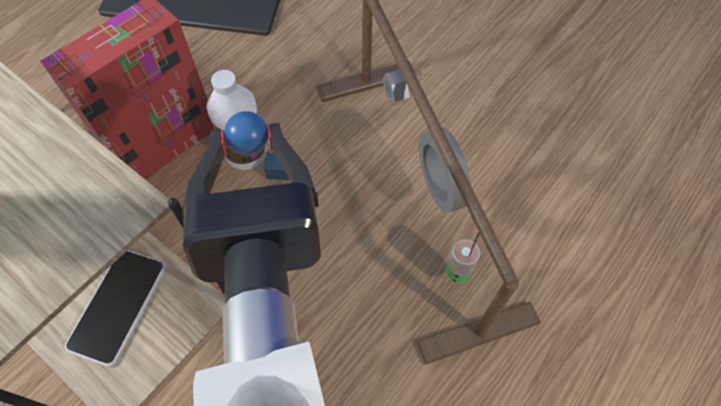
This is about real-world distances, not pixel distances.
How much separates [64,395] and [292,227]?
1.602ft

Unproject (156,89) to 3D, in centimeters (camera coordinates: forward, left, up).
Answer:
(75.4, 26.6, 14.8)

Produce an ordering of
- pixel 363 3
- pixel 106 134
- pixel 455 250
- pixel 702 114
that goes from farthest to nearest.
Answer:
pixel 702 114
pixel 363 3
pixel 106 134
pixel 455 250

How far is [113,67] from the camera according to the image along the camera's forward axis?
0.68 m

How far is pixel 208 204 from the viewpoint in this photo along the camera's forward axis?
1.390 feet

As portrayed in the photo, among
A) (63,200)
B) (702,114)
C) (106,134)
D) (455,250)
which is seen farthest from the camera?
(702,114)

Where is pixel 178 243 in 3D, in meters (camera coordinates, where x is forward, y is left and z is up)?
(0.810, 0.255, -0.057)

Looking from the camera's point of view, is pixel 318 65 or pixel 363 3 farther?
pixel 318 65

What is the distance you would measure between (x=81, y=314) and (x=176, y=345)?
136 mm

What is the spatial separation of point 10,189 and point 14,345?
0.14 meters

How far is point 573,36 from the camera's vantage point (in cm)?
99.4

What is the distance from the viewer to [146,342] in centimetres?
73.6

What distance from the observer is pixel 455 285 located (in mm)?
781

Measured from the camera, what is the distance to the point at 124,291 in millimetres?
760

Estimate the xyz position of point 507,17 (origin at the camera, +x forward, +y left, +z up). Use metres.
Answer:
(1.015, -0.258, 0.325)

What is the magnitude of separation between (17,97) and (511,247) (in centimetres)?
62.0

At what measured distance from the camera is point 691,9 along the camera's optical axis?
1.02m

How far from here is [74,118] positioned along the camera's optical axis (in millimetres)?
910

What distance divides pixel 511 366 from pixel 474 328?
0.212 ft

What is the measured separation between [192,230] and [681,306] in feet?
2.17

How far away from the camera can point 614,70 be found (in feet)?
3.15

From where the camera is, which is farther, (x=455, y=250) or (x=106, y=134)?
(x=106, y=134)

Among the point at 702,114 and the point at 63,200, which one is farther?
the point at 702,114
